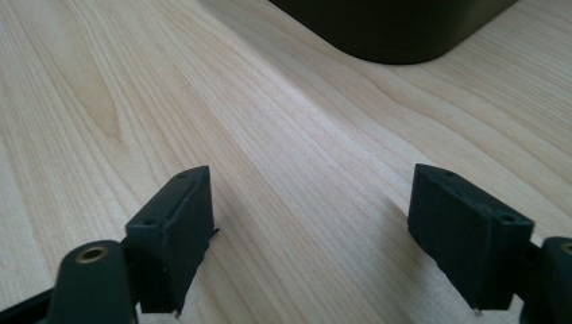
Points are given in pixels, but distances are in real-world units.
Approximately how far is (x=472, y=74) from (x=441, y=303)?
0.354 ft

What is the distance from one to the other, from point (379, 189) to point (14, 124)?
0.16 metres

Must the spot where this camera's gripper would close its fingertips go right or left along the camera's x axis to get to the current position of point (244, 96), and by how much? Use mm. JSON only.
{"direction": "left", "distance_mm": 28}

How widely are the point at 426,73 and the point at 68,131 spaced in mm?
166

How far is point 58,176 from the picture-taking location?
0.12m

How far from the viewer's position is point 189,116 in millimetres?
129

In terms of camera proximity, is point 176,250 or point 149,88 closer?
point 176,250

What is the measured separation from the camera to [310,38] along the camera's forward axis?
0.15 meters

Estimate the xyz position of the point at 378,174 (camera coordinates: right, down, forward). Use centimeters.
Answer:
(3.6, 0.5, 11.4)

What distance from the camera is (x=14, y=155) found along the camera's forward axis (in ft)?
0.40

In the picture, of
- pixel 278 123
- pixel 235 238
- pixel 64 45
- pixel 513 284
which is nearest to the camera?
pixel 513 284

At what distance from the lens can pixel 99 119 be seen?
13.0 cm

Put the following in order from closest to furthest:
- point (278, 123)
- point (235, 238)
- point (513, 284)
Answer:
point (513, 284)
point (235, 238)
point (278, 123)

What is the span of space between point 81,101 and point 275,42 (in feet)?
0.32

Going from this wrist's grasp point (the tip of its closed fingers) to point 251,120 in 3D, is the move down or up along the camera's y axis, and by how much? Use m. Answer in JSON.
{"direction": "up", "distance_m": 0.024}

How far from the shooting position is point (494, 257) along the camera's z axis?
6.0cm

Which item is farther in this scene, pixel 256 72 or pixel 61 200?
pixel 256 72

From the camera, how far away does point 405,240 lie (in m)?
0.10

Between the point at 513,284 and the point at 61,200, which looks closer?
the point at 513,284

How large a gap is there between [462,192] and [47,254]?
0.13 meters

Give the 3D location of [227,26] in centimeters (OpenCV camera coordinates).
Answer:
(-3.2, -7.5, 16.1)

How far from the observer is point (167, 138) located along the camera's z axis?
0.12m

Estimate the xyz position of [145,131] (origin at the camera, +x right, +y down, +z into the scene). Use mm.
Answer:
(-60, -13, 126)

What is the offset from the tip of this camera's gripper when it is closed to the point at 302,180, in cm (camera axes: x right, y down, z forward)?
(-0.2, 0.1, 0.1)

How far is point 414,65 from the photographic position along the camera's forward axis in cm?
14.4

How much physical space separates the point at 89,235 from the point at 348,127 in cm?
10.7

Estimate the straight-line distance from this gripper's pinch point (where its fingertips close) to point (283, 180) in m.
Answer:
0.009
